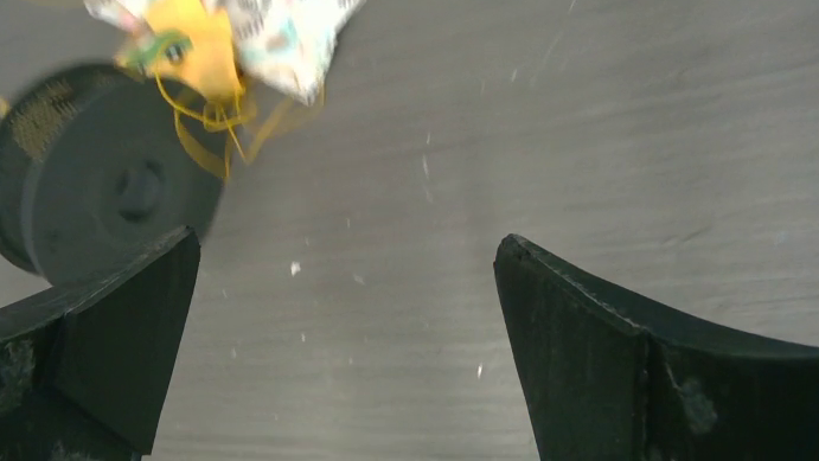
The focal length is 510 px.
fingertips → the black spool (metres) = 0.301
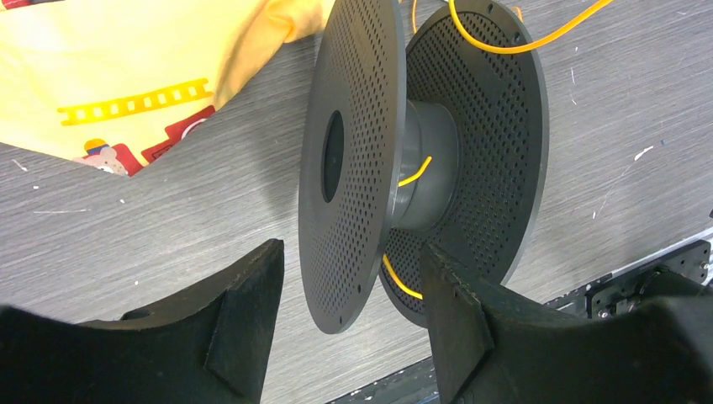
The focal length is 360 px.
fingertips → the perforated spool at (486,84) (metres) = 0.106
